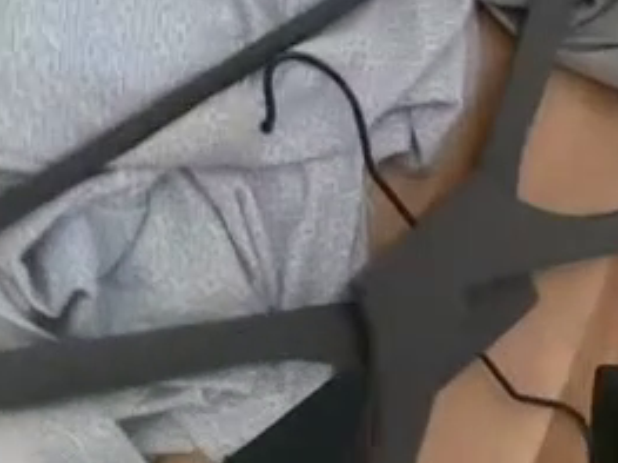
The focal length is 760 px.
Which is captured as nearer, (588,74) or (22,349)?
(22,349)

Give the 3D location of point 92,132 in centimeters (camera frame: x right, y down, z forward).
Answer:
(-7.4, -3.4, 28.2)

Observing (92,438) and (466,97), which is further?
(466,97)

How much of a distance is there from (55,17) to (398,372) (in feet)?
0.581

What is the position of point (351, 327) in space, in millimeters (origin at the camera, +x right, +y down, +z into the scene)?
(17, 37, 294)

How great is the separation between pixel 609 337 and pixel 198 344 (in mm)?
184

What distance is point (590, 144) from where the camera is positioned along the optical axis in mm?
355

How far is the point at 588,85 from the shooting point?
36.4 cm

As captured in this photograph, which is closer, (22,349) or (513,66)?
(22,349)

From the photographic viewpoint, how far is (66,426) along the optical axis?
0.267 meters

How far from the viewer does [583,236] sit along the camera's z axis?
12.95 inches

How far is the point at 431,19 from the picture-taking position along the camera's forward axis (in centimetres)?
33.6

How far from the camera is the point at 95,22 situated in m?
0.289

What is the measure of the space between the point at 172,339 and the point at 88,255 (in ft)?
0.134

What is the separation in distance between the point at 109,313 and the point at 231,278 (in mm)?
45

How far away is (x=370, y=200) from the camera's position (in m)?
0.322

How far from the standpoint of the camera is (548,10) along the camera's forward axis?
348mm

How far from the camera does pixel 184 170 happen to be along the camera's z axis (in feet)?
0.955

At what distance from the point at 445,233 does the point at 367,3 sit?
0.104 meters

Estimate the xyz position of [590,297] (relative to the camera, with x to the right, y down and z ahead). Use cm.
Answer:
(13.0, 3.0, 33.4)

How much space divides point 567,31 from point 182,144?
0.189 metres
